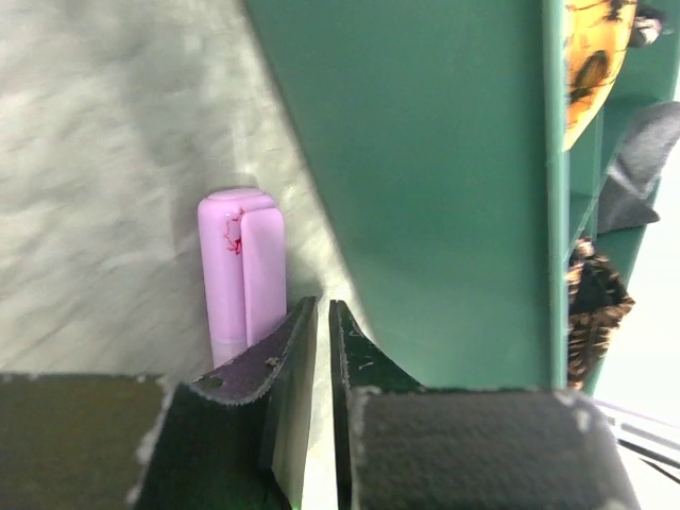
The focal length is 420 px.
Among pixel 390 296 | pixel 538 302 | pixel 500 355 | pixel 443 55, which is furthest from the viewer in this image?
pixel 390 296

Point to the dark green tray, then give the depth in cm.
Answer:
(446, 181), 10.3 cm

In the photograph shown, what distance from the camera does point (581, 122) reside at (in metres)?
0.137

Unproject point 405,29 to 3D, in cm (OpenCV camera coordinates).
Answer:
(1.4, -4.7, 8.5)

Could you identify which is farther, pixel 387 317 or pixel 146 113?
pixel 387 317

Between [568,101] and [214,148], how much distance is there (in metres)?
0.120

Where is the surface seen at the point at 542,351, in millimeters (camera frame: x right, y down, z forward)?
(58, 27, 117)

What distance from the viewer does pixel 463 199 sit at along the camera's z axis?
0.335 ft

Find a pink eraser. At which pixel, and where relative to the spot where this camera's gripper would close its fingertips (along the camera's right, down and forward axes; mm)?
[239, 272], offset (-21, -14, -36)

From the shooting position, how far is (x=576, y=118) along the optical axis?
137 millimetres

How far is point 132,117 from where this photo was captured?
0.317 ft

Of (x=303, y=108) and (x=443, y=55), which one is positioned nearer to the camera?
(x=443, y=55)

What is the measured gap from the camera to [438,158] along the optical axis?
0.100 m

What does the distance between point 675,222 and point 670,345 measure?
0.480 ft

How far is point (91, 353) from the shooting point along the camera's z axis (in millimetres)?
99

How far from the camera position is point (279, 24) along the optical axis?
4.24 inches

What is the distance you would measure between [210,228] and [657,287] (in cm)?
40.3

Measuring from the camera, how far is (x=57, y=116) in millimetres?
86

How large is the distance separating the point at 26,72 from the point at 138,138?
0.078 ft
